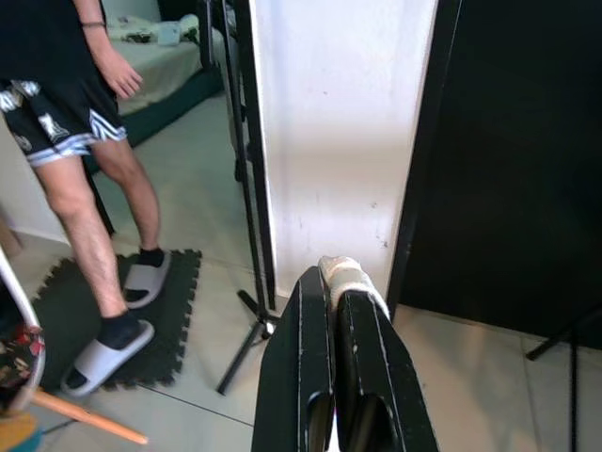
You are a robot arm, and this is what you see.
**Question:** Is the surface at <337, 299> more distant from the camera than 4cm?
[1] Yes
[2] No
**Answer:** 1

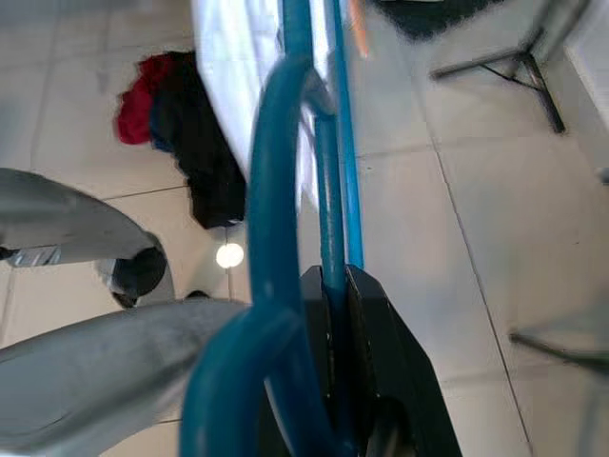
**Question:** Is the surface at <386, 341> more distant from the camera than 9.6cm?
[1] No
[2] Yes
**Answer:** 1

